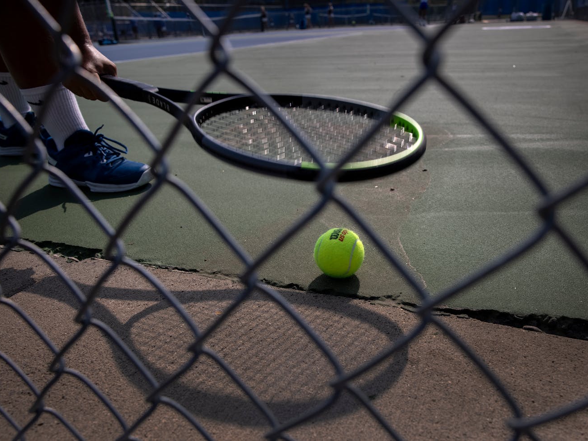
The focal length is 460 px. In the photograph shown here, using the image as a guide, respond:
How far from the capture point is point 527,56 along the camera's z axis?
881cm

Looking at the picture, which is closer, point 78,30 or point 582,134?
point 78,30

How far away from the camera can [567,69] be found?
6.75 metres

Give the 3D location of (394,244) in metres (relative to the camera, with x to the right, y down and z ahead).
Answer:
(0.45, 0.11, 2.04)

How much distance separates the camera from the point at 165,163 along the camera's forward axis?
744mm

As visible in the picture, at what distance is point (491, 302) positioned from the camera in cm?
163

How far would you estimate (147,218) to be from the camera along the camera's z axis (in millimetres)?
2400

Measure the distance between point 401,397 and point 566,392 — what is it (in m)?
0.45

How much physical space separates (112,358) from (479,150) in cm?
275

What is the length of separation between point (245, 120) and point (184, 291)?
1.76 m

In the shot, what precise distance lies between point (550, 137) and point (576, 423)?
2.87m

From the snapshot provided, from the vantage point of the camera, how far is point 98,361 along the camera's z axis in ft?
4.75

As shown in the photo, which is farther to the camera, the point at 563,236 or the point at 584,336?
the point at 584,336

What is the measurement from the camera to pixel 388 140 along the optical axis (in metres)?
2.86

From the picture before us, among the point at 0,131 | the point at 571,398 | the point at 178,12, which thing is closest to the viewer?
the point at 571,398

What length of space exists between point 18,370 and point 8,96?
8.27 ft

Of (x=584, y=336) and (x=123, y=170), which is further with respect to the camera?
(x=123, y=170)

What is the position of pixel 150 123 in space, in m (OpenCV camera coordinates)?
(-1.36, -0.92, 4.40)

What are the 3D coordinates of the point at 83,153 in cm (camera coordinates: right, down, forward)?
(-123, -39, 271)

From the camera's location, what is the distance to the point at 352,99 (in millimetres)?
5293

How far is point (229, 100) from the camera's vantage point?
2.73m

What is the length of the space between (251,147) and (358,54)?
875 cm

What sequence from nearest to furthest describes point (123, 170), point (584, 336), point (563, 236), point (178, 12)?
point (563, 236)
point (584, 336)
point (123, 170)
point (178, 12)
